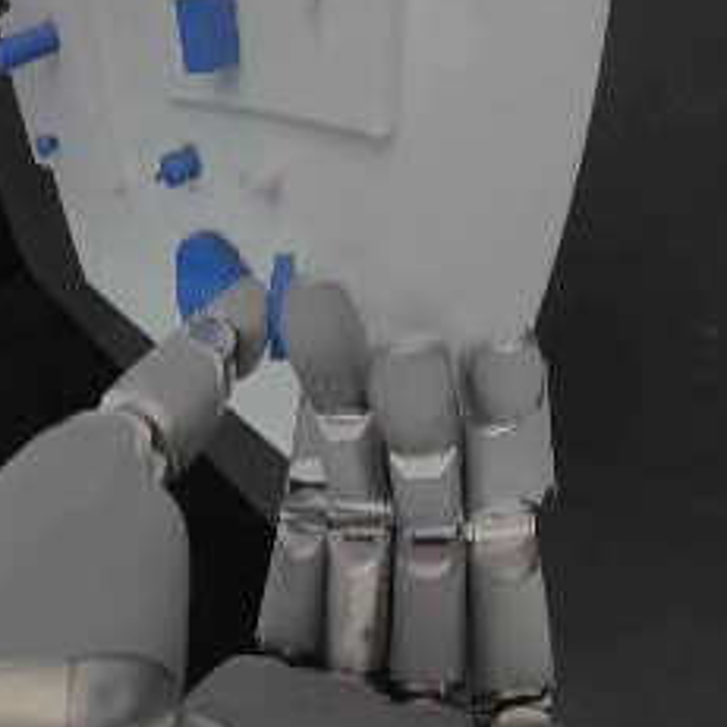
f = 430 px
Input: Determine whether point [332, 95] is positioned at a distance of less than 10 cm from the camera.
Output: no
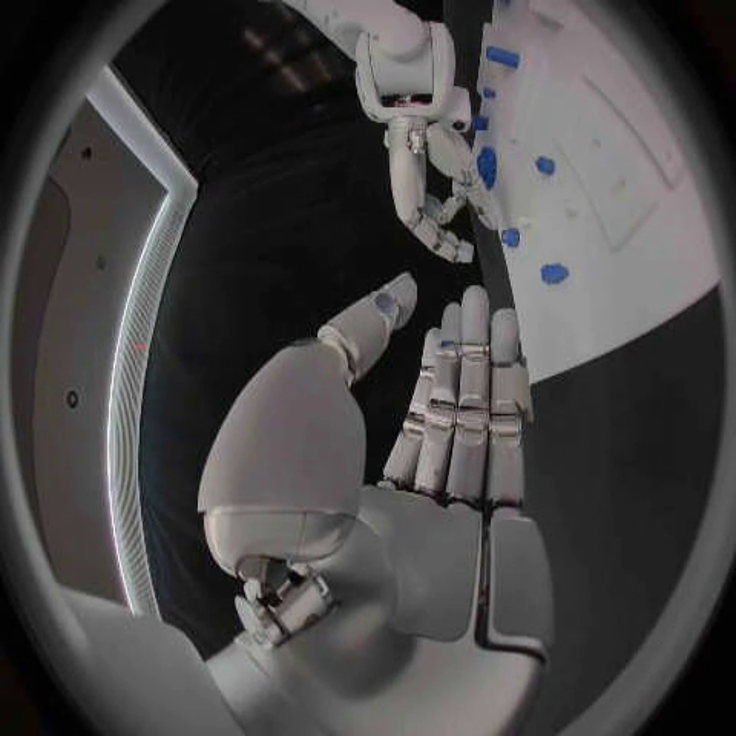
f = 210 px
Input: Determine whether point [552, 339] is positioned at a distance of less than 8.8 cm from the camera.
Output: no
